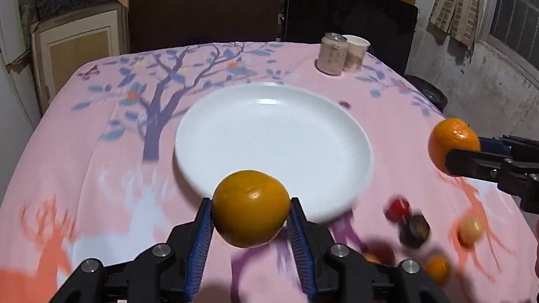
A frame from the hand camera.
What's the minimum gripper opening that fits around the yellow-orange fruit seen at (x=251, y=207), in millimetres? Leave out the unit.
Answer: 35
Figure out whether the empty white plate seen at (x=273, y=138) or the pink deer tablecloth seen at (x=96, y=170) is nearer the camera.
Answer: pink deer tablecloth
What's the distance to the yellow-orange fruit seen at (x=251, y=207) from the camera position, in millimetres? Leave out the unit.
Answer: 99
